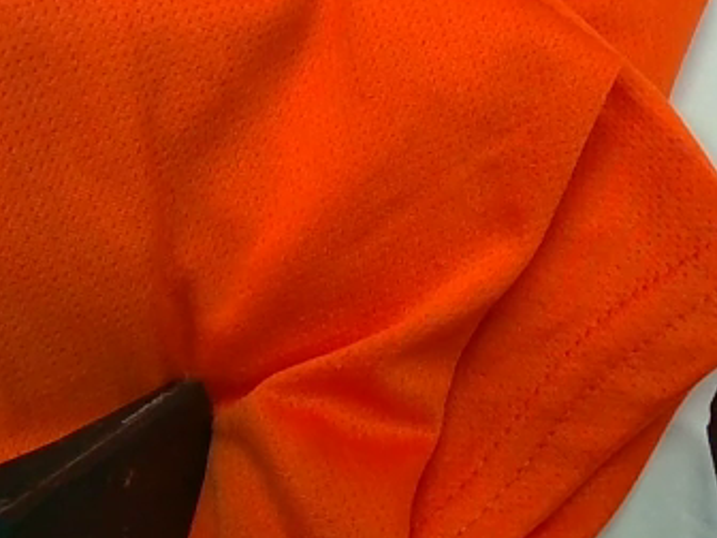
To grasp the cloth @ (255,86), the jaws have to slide left.
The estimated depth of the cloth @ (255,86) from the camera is 5.2 in.
